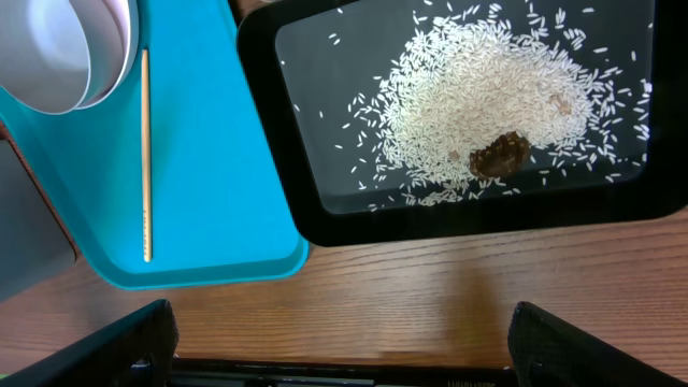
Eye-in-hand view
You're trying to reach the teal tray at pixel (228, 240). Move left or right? I'd say left.
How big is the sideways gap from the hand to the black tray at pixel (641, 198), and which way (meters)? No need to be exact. From here, 0.21 m right.
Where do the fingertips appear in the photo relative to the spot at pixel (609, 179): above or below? The fingertips appear below the spot at pixel (609, 179) in the photo.
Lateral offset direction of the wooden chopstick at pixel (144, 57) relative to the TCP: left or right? That's left.
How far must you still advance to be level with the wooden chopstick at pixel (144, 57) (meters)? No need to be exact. Looks like 0.25 m.
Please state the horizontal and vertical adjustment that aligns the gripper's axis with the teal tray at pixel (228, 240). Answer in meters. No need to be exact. The alignment correction needed for the teal tray at pixel (228, 240) in the end effector's frame is 0.12 m left and 0.13 m down.
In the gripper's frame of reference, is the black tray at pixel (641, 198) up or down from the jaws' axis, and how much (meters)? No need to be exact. For the arm to point straight at the black tray at pixel (641, 198), its up/down shift in the gripper frame is 0.03 m down.
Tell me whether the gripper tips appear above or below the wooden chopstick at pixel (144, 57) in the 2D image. In the 2D image, the gripper tips are below the wooden chopstick at pixel (144, 57).
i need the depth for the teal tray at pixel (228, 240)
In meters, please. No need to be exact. The camera is 0.37 m from the teal tray at pixel (228, 240).
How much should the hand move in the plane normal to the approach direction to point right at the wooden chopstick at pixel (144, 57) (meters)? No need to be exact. Aligning the claw with the wooden chopstick at pixel (144, 57) in the tool frame takes 0.17 m left and 0.05 m up.
